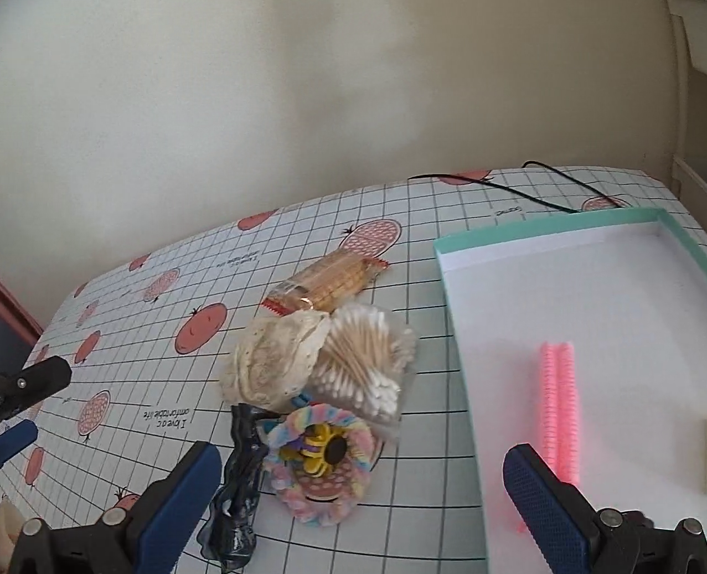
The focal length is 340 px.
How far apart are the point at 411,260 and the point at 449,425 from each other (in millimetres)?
158

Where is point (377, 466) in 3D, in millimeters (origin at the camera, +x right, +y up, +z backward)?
(14, -102, -175)

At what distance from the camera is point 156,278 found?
1.573ft

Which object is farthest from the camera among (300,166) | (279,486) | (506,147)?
(300,166)

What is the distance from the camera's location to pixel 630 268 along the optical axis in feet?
0.68

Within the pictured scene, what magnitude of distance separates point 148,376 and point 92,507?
15.6 centimetres

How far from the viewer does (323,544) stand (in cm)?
14.7

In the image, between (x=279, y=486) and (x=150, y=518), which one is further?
(x=279, y=486)

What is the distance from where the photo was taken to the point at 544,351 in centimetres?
16.7

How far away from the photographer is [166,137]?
0.48 m

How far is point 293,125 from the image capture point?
455 millimetres

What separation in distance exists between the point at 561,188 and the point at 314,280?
11.32 inches

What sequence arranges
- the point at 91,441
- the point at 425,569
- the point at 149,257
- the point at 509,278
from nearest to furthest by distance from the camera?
the point at 425,569 < the point at 509,278 < the point at 91,441 < the point at 149,257

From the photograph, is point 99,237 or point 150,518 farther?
point 99,237

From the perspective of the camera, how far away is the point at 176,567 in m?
0.15

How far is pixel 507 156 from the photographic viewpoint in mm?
426

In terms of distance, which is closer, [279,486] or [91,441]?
[279,486]

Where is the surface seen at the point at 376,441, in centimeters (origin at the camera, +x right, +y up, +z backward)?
(1.4, -9.1, -18.7)

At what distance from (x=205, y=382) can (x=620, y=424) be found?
314 millimetres

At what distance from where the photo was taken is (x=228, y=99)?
0.43 meters

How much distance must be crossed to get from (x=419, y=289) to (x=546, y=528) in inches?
8.49

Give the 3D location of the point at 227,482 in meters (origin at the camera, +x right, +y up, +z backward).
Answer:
(-0.072, -0.107, -0.159)

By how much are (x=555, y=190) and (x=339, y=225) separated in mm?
248
